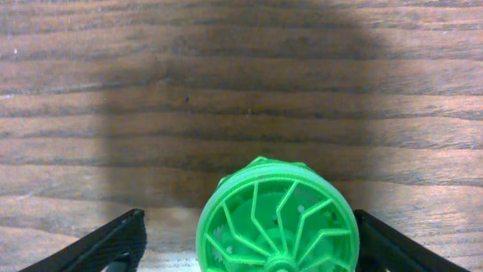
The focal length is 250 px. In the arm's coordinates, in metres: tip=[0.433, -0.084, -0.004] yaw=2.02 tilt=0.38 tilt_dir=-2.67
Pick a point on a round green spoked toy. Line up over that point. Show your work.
Round green spoked toy: at (277, 225)
Where the gripper would land: (240, 223)
Gap right in the image ≈ 0.011 m
Gap up in the image ≈ 0.009 m
Image right, in the arm's axes = (cos(yaw), sin(yaw)) = (cos(2.02), sin(2.02)) = (-0.434, 0.901)
Image up, in the arm's axes = (-sin(yaw), cos(yaw)) = (-0.901, -0.434)
Move = gap right × image right + gap up × image up = 0.011 × (-0.434, 0.901) + 0.009 × (-0.901, -0.434) = (-0.013, 0.006) m
New position = tip + move = (0.433, -0.084) + (-0.013, 0.006) = (0.420, -0.078) m
Distance to move = √((-0.013)² + 0.006²) = 0.014 m
Lined up before moving (within 0.02 m)? 0.014 < 0.02, so yes
